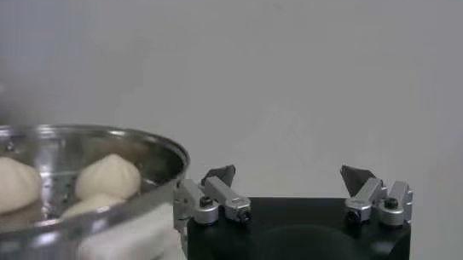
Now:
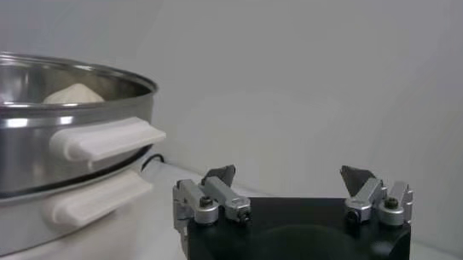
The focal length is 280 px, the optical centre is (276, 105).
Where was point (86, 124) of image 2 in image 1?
[114, 226]
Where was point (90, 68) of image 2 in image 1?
[124, 133]
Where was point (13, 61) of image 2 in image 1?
[53, 133]
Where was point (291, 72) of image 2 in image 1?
[328, 121]
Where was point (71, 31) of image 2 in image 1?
[109, 87]
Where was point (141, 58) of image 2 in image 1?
[174, 110]
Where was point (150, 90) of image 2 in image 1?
[182, 162]
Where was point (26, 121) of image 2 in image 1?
[50, 238]
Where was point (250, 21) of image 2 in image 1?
[281, 70]
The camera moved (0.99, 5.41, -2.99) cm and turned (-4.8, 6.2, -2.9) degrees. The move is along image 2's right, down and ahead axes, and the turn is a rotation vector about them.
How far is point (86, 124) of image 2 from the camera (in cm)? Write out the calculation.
Same point in image 1: (114, 226)
Lens distortion: small
With the camera's turn undone = (114, 226) rotated by (4.8, -6.2, 2.9) degrees = (71, 197)
Shift in y = 197 - 124 = 73 px
Pixels from centre = 197 - 105 = 92 px
Depth = (focal length * move down - pixels from centre * move ahead) / shift = (280 * 5.41 - 92 * (-2.99)) / 73 = (1514.8 - (-275.08)) / 73 = 1789.88 / 73 = 24.5 cm
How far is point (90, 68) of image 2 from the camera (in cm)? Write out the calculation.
Same point in image 1: (124, 133)
Lens distortion: small
With the camera's turn undone = (124, 133) rotated by (4.8, -6.2, 2.9) degrees = (82, 102)
Shift in y = 102 - 68 = 34 px
Pixels from centre = 102 - 105 = -3 px
Depth = (focal length * move down - pixels from centre * move ahead) / shift = (280 * 5.41 - (-3) * (-2.99)) / 34 = (1514.8 - 8.97) / 34 = 1505.83 / 34 = 44.3 cm
